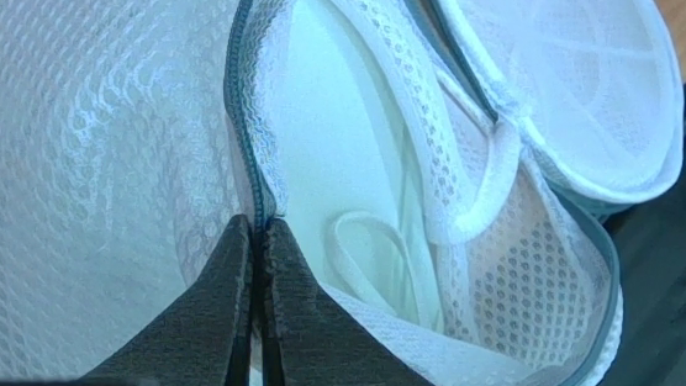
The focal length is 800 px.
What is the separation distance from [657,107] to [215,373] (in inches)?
12.38

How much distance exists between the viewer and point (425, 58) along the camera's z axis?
25.2cm

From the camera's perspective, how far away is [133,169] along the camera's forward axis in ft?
0.543

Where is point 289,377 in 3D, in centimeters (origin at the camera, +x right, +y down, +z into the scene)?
(-0.5, 1.8, 7.9)

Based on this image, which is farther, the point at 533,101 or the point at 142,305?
the point at 533,101

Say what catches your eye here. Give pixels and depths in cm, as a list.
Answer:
- bag (371,221): 23.5 cm

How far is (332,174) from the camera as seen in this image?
0.758ft

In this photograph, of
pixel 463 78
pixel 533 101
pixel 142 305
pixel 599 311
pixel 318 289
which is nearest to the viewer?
pixel 318 289

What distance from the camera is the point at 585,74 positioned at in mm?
336

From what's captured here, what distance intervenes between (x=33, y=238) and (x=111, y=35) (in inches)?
1.84

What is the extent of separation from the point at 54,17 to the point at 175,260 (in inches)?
2.38

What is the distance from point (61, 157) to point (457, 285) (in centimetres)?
12.7

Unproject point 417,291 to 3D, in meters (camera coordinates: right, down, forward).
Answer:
(0.021, 0.028, 0.240)

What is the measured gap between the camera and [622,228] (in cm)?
37.1

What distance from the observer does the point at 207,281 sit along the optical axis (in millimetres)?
110

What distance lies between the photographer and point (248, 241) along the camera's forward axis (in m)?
0.131

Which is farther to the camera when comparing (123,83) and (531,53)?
(531,53)

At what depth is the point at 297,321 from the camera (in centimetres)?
9.6
